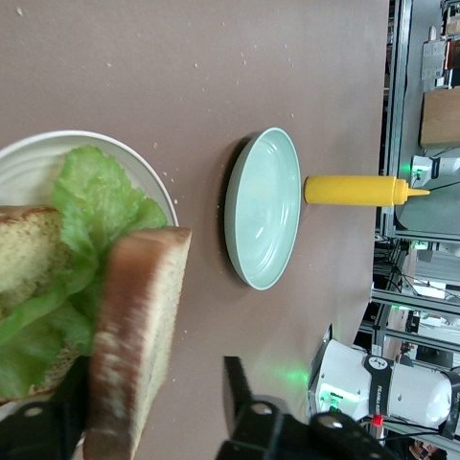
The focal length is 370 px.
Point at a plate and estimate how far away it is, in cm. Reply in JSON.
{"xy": [263, 195], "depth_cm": 48.5}
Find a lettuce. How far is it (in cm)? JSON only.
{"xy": [3, 358], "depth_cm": 18.1}
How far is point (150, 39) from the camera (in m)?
0.289
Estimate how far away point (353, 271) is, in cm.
109.8
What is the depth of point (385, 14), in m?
1.100
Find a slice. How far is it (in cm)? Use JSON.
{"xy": [146, 265], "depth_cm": 14.0}
